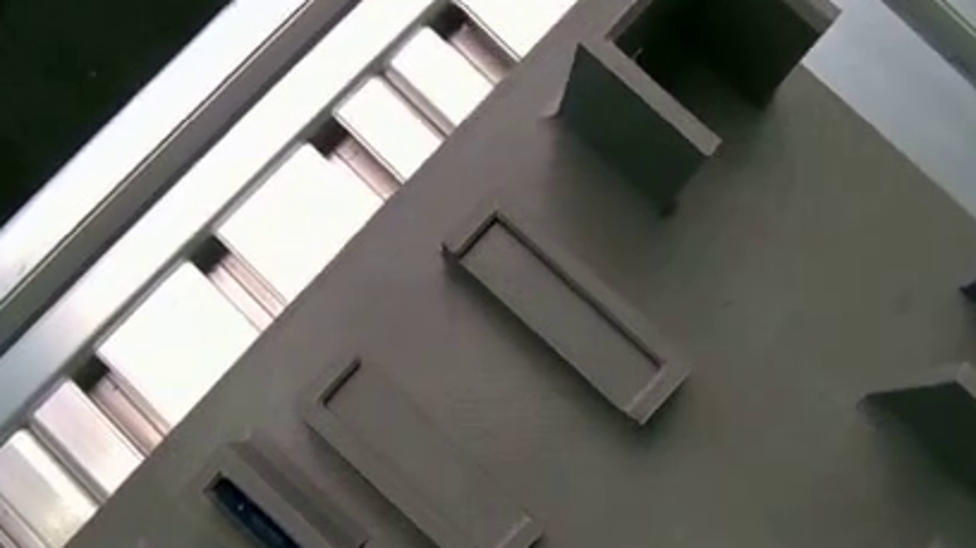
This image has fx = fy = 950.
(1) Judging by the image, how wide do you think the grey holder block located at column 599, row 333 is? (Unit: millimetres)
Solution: It's about 17 millimetres across.
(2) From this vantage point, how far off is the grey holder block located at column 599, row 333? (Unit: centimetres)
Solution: Somewhere near 20.3 centimetres.
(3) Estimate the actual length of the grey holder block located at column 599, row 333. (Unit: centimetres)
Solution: Approximately 5.6 centimetres.
